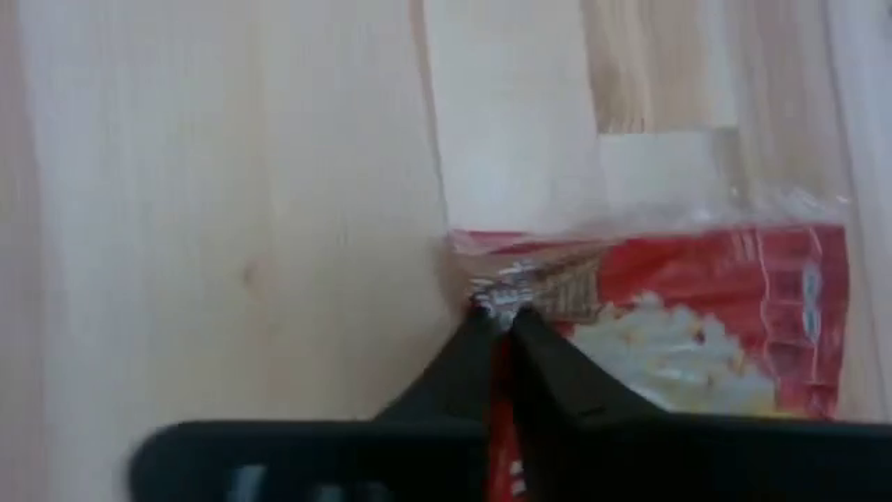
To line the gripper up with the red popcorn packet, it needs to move 5.4 cm right.
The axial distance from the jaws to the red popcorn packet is 0.8 cm.
